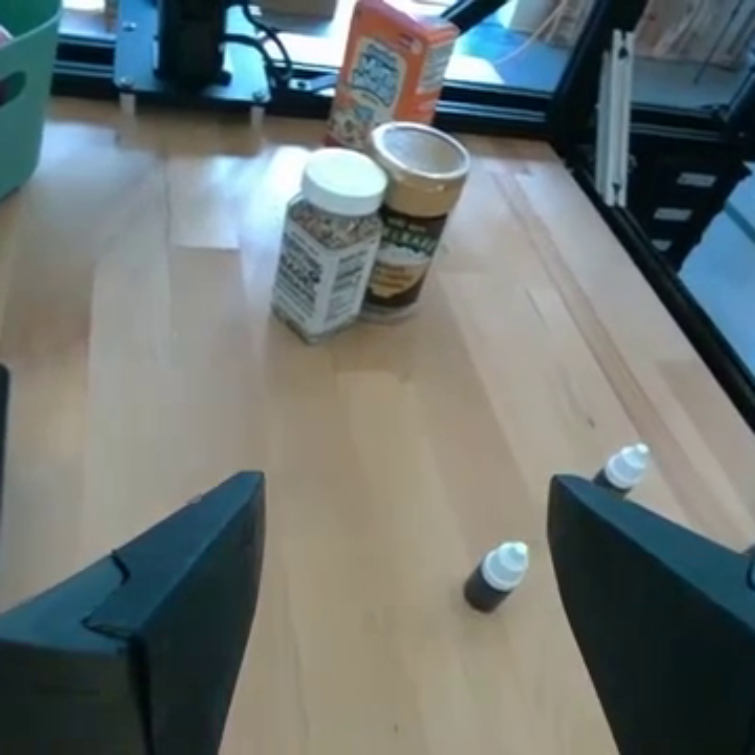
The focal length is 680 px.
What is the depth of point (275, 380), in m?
0.397
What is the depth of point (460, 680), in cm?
30.2
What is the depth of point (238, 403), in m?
0.381
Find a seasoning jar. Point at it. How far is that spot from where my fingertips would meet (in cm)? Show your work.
Where the fingertips would meet: at (404, 502), depth: about 11.0 cm
Seasoning jar: at (332, 227), depth: about 36.2 cm
Ahead = object depth - fingertip depth = 36.2 - 11.0 = 25.2 cm
Right of the fingertips: about -1.5 cm
Down from the fingertips: about -10.3 cm
Distance = sqrt(ahead^2 + right^2 + down^2) = sqrt(25.2^2 + (-1.5)^2 + (-10.3)^2) = 27.3 cm
